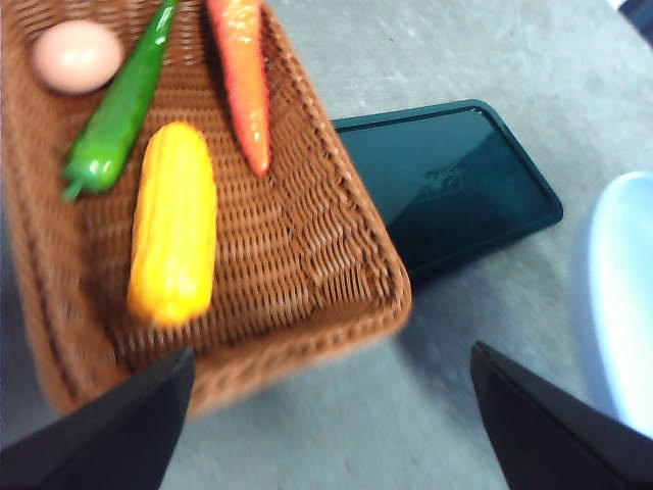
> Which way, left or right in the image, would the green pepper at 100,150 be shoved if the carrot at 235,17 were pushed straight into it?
left
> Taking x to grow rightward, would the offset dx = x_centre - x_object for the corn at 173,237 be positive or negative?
positive
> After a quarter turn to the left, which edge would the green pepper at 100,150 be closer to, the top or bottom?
bottom
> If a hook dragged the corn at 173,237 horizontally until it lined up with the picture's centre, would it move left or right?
right
